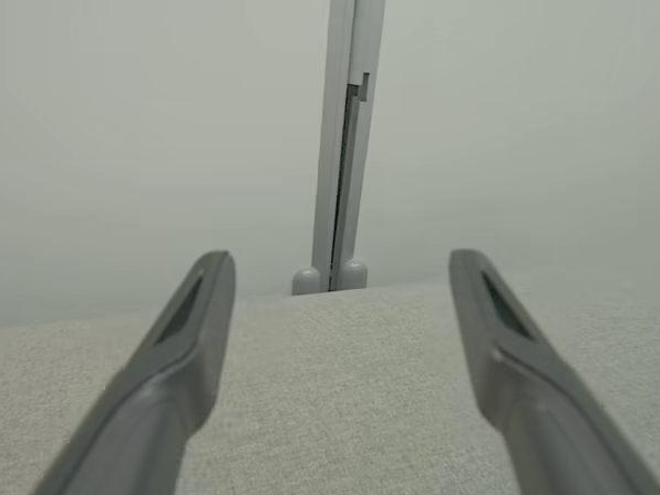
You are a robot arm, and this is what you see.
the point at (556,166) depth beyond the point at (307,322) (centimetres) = 39.5
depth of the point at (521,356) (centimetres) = 7.8
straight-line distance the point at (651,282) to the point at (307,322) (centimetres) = 34.3
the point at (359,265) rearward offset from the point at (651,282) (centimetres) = 25.9
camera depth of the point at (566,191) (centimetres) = 82.2
